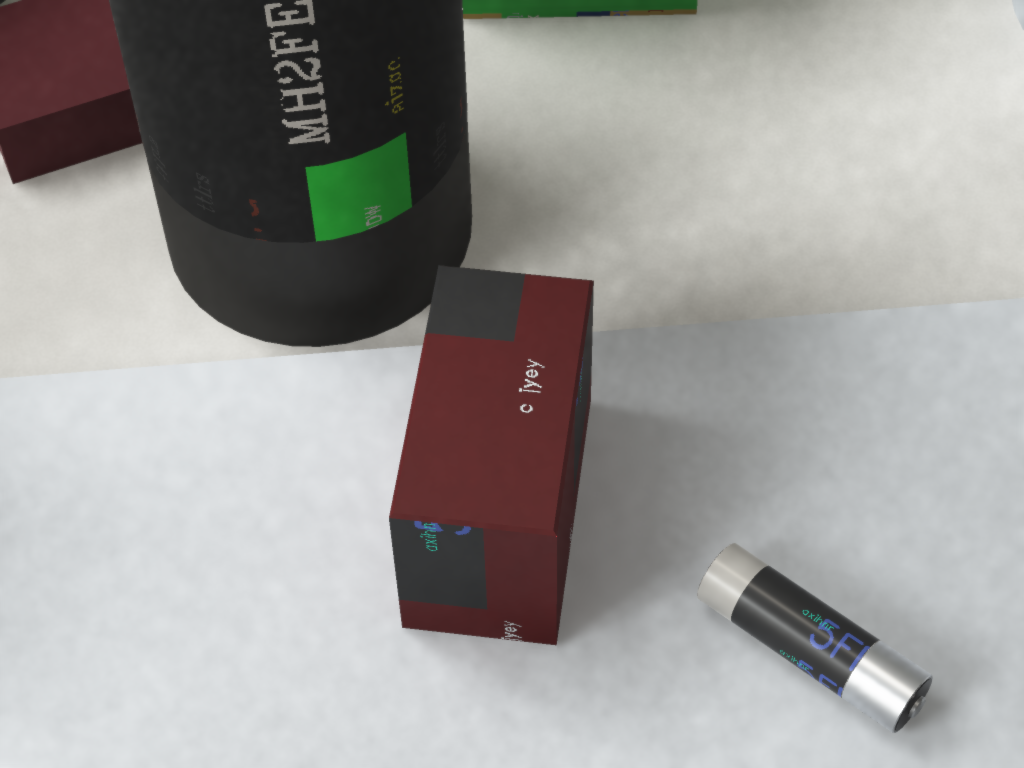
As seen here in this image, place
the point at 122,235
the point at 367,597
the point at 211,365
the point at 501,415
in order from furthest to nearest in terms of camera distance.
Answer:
the point at 122,235 → the point at 211,365 → the point at 367,597 → the point at 501,415

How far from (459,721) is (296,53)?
0.462 feet

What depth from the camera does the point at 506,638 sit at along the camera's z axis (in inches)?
17.99

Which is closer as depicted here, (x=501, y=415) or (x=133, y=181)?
(x=501, y=415)

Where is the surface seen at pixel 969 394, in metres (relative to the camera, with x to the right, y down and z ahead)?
(0.104, 0.002, 0.492)

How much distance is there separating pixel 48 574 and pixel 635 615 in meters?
0.127

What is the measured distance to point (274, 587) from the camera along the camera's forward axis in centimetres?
46.7

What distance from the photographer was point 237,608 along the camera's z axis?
0.464 metres

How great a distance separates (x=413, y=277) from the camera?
0.510 m

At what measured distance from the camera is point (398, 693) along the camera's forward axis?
1.482 ft

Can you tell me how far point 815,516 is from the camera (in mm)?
475

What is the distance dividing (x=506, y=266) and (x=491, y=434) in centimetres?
10.5

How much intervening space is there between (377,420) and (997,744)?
0.153 meters

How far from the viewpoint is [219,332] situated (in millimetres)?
520

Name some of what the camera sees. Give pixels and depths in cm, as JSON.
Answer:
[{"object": "battery", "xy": [815, 637], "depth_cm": 44.2}]

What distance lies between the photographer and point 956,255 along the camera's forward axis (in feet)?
1.739

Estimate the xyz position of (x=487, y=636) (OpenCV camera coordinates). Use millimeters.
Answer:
(-5, 53, 457)

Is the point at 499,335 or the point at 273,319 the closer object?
the point at 499,335
